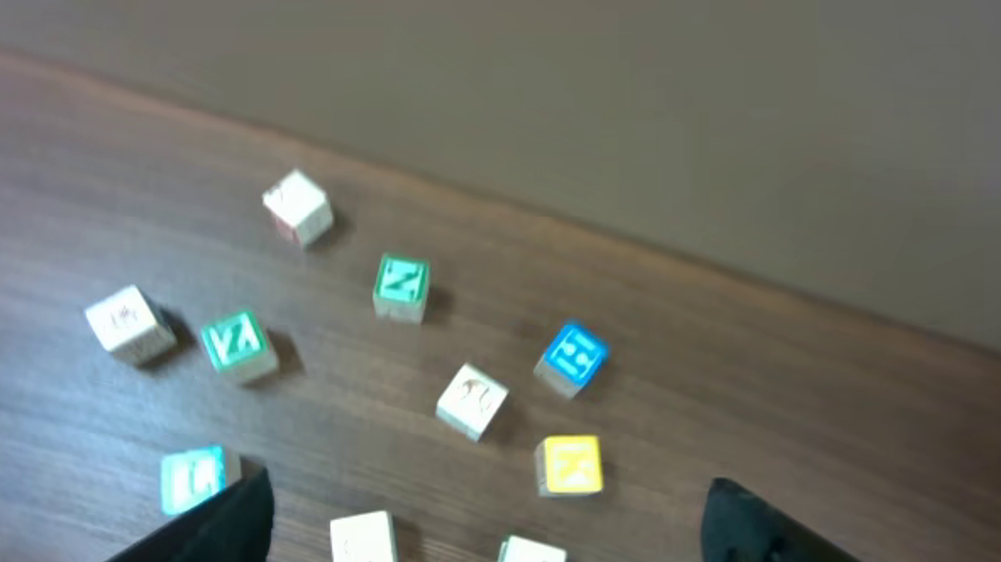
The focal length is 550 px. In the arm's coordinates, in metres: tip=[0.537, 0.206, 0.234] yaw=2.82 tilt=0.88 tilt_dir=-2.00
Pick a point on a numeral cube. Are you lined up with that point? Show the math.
Numeral cube: pixel (532, 561)
Where the gripper would land if lowered vertically: (434, 547)
Offset right in the image ≈ 0.050 m
Offset up in the image ≈ -0.007 m
Image right, in the arm's axes = (cos(yaw), sin(yaw)) = (cos(2.82), sin(2.82)) = (-0.949, 0.316)
Image up, in the arm's axes = (-sin(yaw), cos(yaw)) = (-0.316, -0.949)
Move = offset right × image right + offset up × image up = 0.050 × (-0.949, 0.316) + (-0.007) × (-0.316, -0.949) = (-0.045, 0.022) m
Goal = tip + move = (0.537, 0.206) + (-0.045, 0.022) = (0.492, 0.228) m
Length of the move = √((-0.045)² + 0.022²) = 0.050 m
Lined up (within 0.02 m)? 0.050 ≥ 0.02, so no
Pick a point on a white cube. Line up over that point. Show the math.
White cube: pixel (298, 205)
Where the gripper would land if lowered vertically: (434, 547)
Offset right in the image ≈ -0.099 m
Offset up in the image ≈ 0.199 m
Image right, in the arm's axes = (cos(yaw), sin(yaw)) = (cos(2.82), sin(2.82)) = (-0.949, 0.316)
Image up, in the arm's axes = (-sin(yaw), cos(yaw)) = (-0.316, -0.949)
Move = offset right × image right + offset up × image up = -0.099 × (-0.949, 0.316) + 0.199 × (-0.316, -0.949) = (0.031, -0.220) m
Goal = tip + move = (0.537, 0.206) + (0.031, -0.220) = (0.568, -0.014) m
Length of the move = √(0.031² + (-0.220)²) = 0.222 m
Lined up already (within 0.02 m)? 0.222 ≥ 0.02, so no
